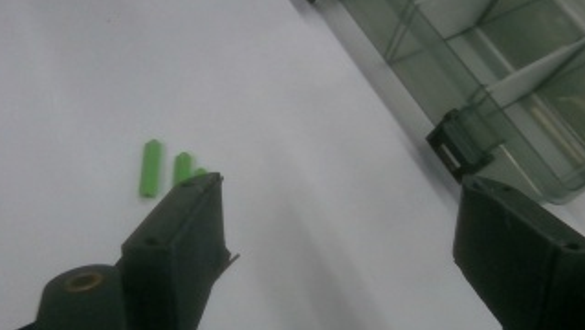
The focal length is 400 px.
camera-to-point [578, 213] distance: 18 centimetres
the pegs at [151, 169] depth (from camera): 17 centimetres
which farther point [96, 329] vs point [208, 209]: Point [208, 209]
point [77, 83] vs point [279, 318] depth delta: 3 centimetres
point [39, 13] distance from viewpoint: 20 centimetres
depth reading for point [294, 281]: 16 centimetres
